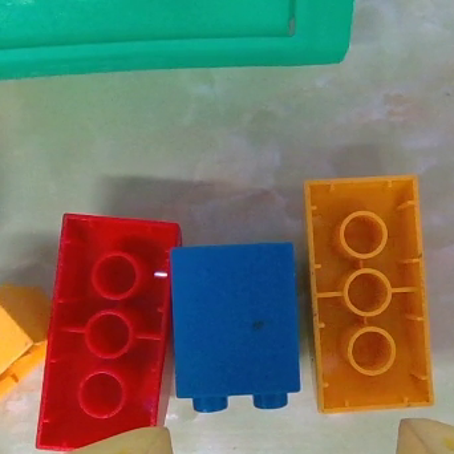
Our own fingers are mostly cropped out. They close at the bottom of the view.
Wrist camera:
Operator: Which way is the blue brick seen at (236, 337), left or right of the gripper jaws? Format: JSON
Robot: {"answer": "left"}
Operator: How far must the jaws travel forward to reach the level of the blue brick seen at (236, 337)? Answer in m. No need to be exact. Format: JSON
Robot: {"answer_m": 0.04}
